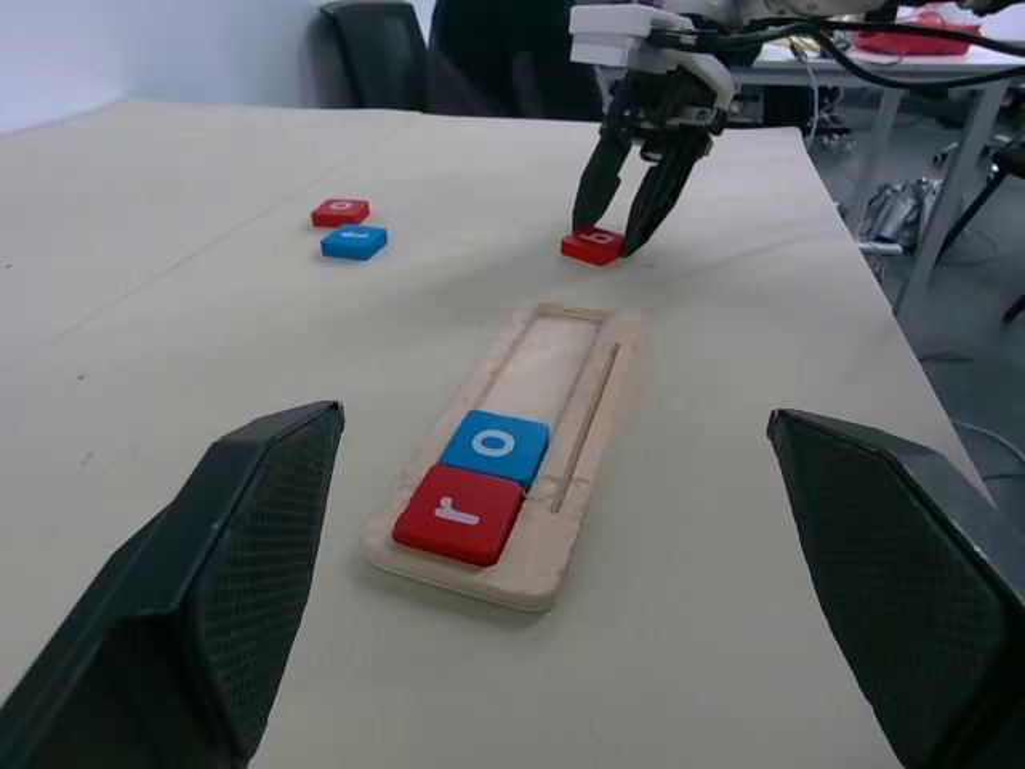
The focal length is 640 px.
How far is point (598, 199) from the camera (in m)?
0.381
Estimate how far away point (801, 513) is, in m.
0.093
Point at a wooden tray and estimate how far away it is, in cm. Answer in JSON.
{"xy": [556, 364], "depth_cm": 26.6}
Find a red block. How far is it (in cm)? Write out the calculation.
Pixel: (460, 513)
Endpoints: (410, 500), (511, 528)
Span in pixels = √((511 − 410)² + (528 − 500)²) = 105 px
True span ≈ 3.2 cm
Distance = focal length × true span / span in pixels = 640 × 3.2 / 105 = 19.5 cm
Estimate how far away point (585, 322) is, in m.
0.296
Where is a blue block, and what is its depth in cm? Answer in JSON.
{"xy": [492, 444], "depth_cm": 21.1}
